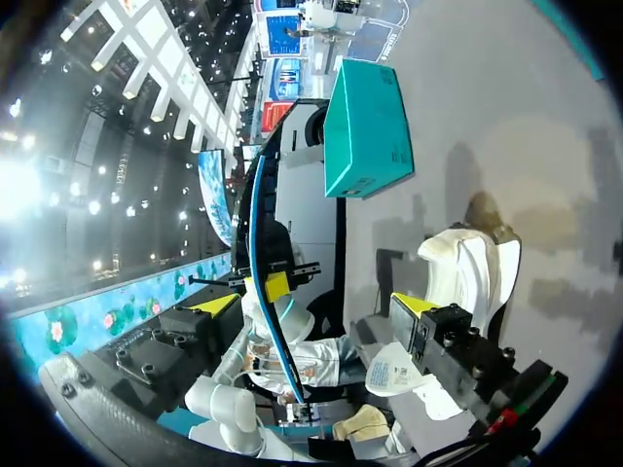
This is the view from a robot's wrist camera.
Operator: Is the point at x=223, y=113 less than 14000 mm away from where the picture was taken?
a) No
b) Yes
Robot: b
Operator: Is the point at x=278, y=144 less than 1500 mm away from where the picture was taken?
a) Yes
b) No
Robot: b
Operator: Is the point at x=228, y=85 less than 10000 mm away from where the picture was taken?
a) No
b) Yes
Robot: b
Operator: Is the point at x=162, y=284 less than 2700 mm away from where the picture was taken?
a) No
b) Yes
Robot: a
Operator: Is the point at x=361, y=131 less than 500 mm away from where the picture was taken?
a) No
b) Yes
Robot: b
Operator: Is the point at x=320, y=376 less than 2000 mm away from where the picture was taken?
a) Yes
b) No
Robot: a
